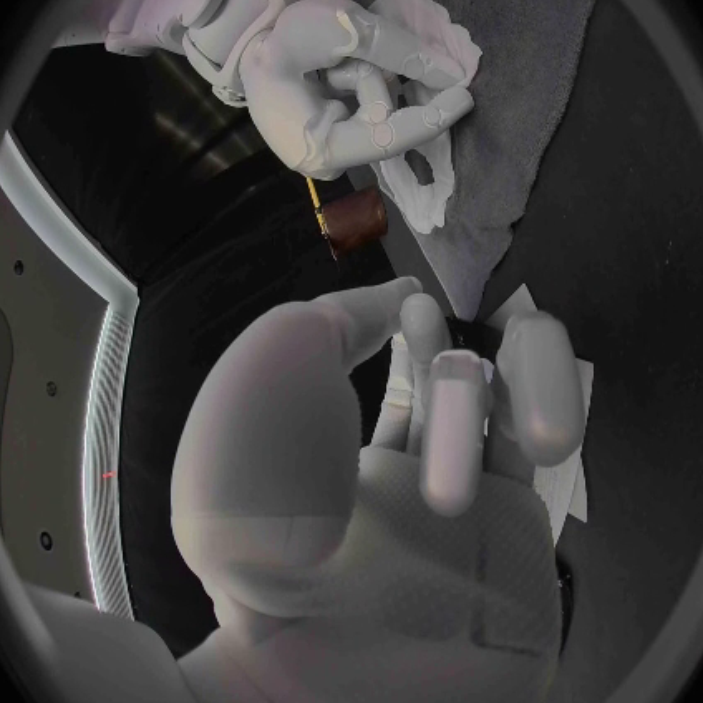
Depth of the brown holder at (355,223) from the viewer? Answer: 36.6 centimeters
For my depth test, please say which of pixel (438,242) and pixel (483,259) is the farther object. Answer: pixel (438,242)
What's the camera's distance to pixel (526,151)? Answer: 7.7 centimeters
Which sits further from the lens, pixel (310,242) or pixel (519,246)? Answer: pixel (310,242)
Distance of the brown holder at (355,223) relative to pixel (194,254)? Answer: 108.2 centimeters
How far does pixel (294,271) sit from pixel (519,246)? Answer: 89.5 centimeters
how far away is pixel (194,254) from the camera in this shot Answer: 99.9 centimeters
